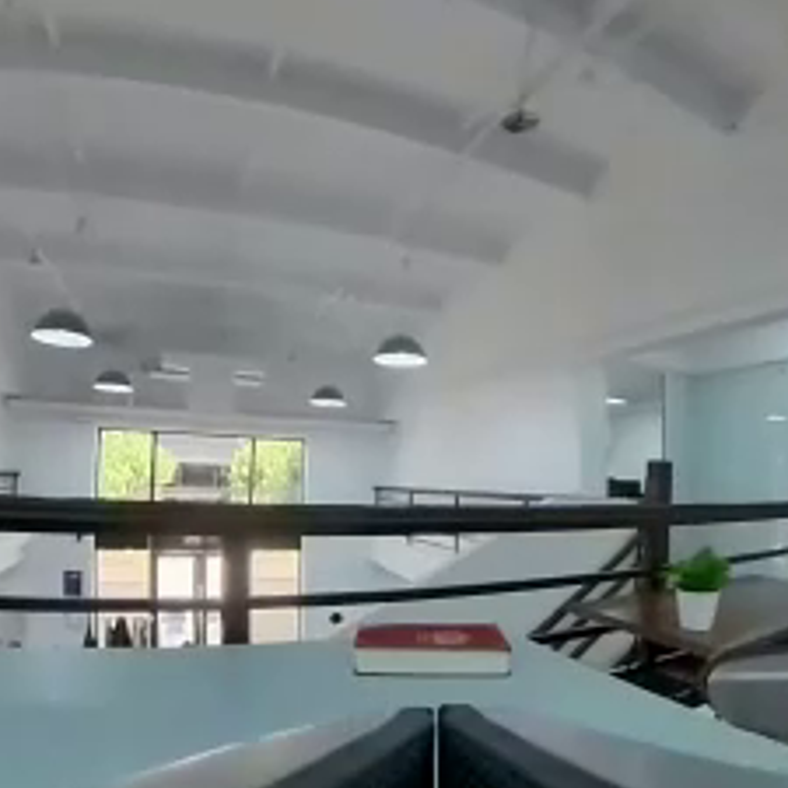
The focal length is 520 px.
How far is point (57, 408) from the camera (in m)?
5.99
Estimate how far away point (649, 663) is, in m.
1.85
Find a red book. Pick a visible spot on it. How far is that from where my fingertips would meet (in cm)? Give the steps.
Where the fingertips would meet: at (472, 700), depth: about 11.0 cm
Red book: at (436, 649), depth: about 92.4 cm
Forward = object depth - fingertip depth = 92.4 - 11.0 = 81.4 cm
Right of the fingertips: about -0.8 cm
Down from the fingertips: about 29.5 cm
Straight-line distance = sqrt(forward^2 + right^2 + down^2) = sqrt(81.4^2 + (-0.8)^2 + 29.5^2) = 86.6 cm
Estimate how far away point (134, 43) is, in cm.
276.7
